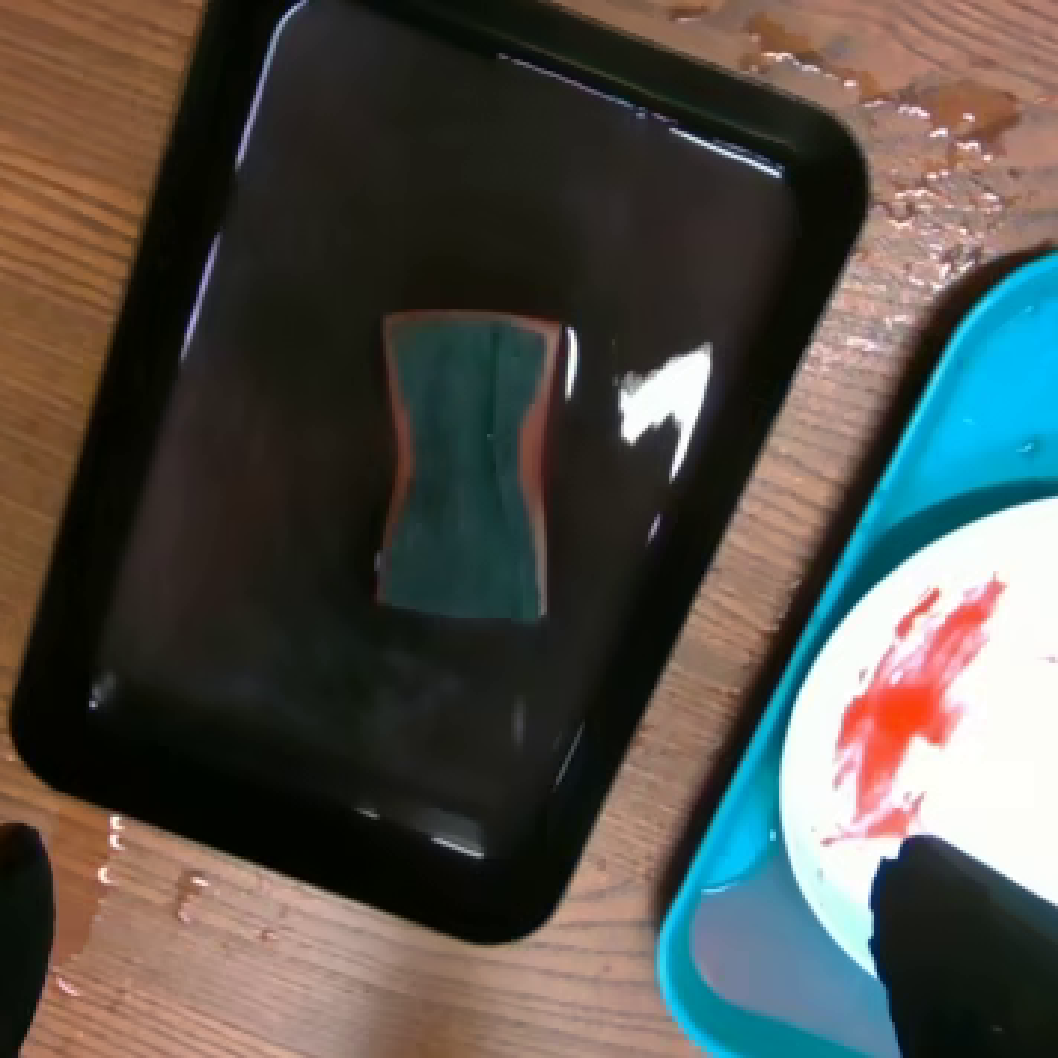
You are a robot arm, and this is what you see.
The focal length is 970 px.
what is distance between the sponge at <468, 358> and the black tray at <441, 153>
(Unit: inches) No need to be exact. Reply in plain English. Approximately 3 inches.
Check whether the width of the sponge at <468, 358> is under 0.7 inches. No.
